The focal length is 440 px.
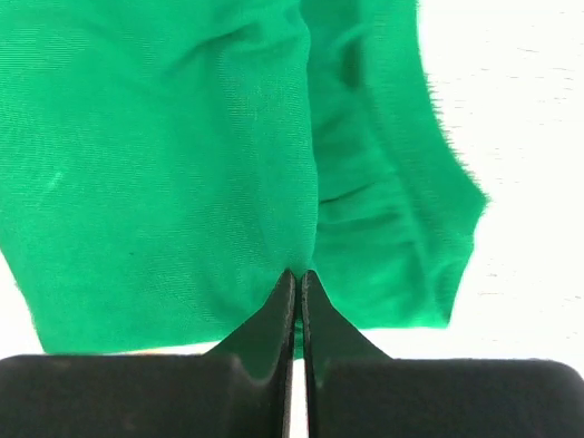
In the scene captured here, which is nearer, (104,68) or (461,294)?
(104,68)

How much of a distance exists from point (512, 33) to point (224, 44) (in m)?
0.119

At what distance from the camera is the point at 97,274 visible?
203 mm

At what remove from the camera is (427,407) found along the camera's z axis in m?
0.031

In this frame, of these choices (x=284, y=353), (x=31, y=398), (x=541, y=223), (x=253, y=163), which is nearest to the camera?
(x=31, y=398)

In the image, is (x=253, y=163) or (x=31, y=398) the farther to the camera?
(x=253, y=163)

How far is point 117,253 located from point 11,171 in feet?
0.186

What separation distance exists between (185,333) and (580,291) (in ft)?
0.623

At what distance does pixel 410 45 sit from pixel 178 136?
106 millimetres

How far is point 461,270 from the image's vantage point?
207 mm

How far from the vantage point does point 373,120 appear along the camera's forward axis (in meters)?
0.191

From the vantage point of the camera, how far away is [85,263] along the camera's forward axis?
0.663 feet

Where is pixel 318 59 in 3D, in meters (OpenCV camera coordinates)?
(0.011, -0.067, 0.185)

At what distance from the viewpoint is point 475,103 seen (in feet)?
0.622

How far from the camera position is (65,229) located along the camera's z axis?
19.8 centimetres

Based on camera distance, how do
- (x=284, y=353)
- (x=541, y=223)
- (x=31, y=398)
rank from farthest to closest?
(x=541, y=223) → (x=284, y=353) → (x=31, y=398)

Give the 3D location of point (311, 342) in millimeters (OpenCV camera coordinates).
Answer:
(4, 24, 86)

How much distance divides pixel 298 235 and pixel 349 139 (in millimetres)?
52

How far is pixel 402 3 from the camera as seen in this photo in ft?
0.585

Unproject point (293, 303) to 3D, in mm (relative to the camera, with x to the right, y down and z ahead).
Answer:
(0, 22, 114)

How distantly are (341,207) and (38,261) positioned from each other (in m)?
0.142

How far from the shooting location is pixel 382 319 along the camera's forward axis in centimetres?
21.6

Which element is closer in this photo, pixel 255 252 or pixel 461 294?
pixel 255 252
